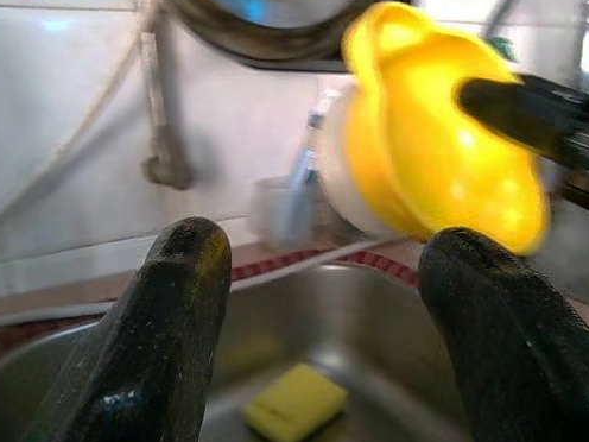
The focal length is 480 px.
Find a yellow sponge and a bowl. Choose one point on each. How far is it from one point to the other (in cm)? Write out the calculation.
Yellow sponge: pixel (296, 405), depth ≈ 49.7 cm
Bowl: pixel (431, 128), depth ≈ 25.8 cm
Offset across the image ≈ 25.8 cm
Depth offset = 49.7 - 25.8 = 23.9 cm
Total distance = √(offset across the image² + depth offset²) = √(25.8² + 23.9²) = 35.2 cm
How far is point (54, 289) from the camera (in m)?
0.479
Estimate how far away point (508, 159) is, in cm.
24.9
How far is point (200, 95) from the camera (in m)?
0.528
